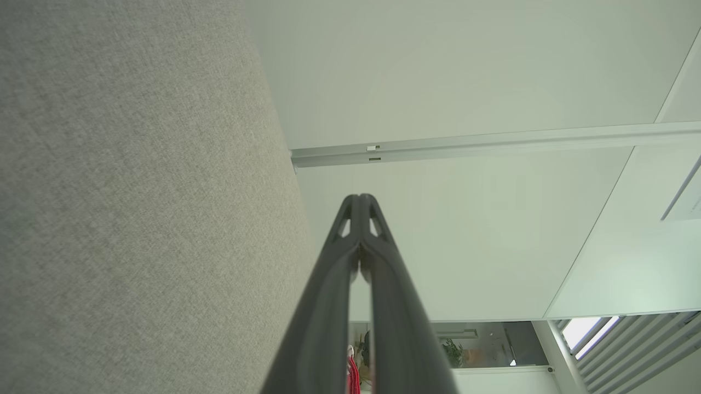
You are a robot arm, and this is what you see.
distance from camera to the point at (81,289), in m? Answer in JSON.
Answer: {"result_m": 0.109}
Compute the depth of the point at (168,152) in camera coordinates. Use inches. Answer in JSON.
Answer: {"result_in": 6.3}
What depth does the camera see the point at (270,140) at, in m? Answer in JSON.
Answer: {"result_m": 0.309}
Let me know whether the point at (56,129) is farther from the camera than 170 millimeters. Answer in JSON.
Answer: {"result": false}
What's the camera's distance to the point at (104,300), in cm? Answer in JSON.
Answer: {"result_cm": 11.9}
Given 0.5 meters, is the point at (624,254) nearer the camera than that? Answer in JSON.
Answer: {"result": false}
